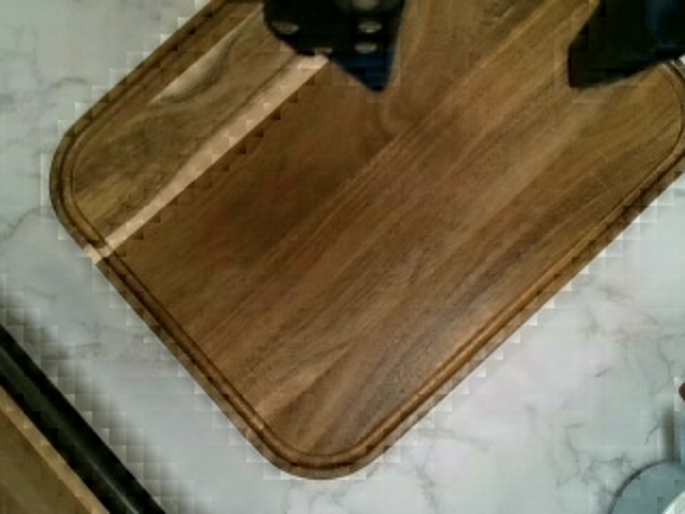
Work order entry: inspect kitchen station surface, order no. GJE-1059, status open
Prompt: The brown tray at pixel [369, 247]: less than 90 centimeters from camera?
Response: Yes.

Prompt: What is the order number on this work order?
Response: GJE-1059

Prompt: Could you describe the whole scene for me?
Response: A brown wooden board with a lighter streak running across it sits at an angle on a white surface with grey marble-like veins. Two dark gripper fingers come in at the top edge. A black strip beside a brown area fills the lower left corner, and part of a greyish rounded object shows at the lower right.

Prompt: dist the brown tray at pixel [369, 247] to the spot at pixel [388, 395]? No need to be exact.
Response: Approx. 10 centimeters.

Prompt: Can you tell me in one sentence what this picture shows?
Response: A wooden board with rounded corners and a groove around its edge lies on a white marble-patterned surface, with dark gripper fingers reaching in from the top.

